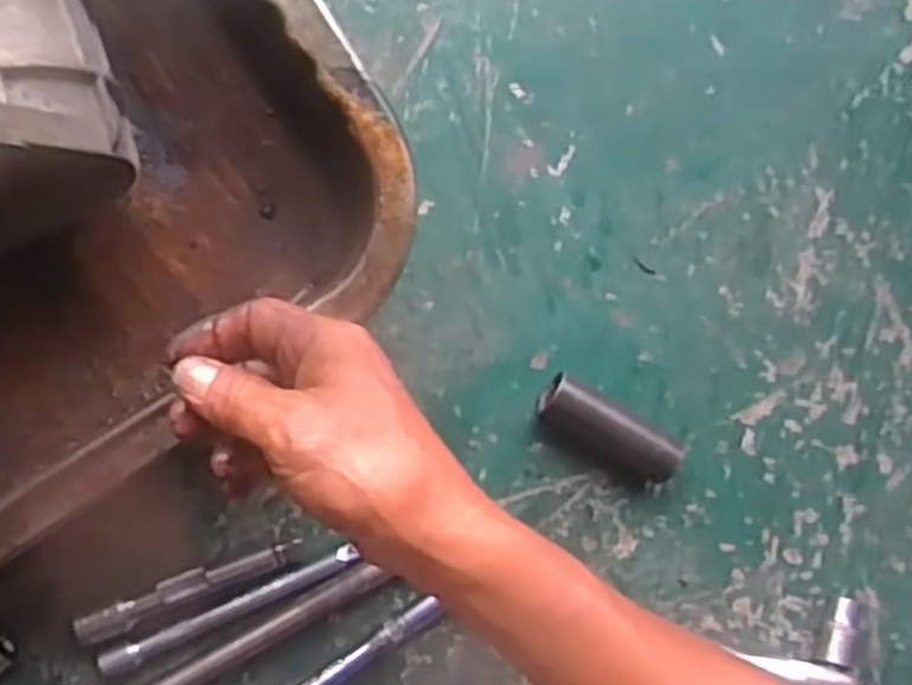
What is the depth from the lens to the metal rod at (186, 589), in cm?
51.2
